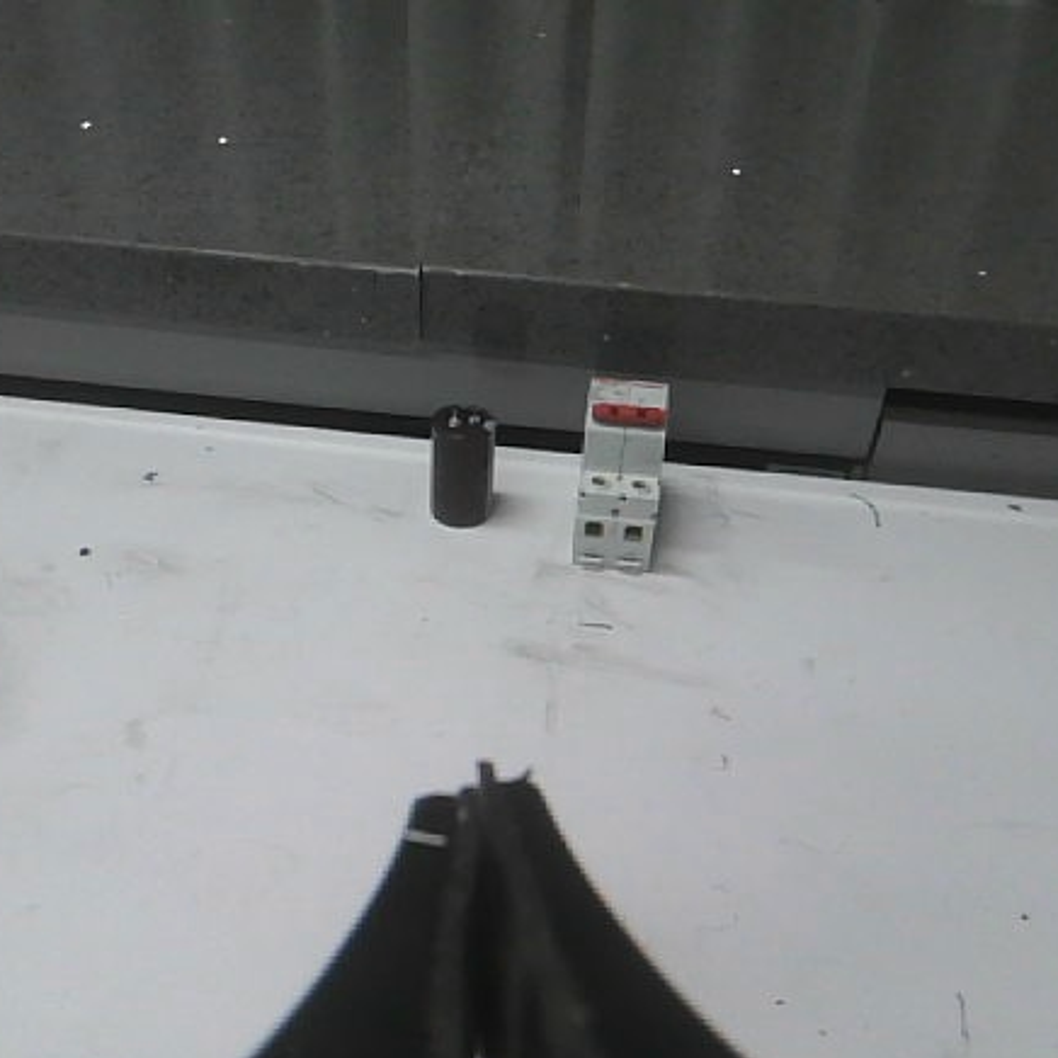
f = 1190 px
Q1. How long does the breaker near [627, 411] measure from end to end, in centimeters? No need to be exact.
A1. 8 centimeters

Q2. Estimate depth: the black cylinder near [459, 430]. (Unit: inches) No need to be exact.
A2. 21 inches

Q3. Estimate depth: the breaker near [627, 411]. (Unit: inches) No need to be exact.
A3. 20 inches

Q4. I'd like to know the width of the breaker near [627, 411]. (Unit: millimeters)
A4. 34 millimeters

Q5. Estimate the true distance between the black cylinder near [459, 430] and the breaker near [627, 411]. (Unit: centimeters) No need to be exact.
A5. 8 centimeters

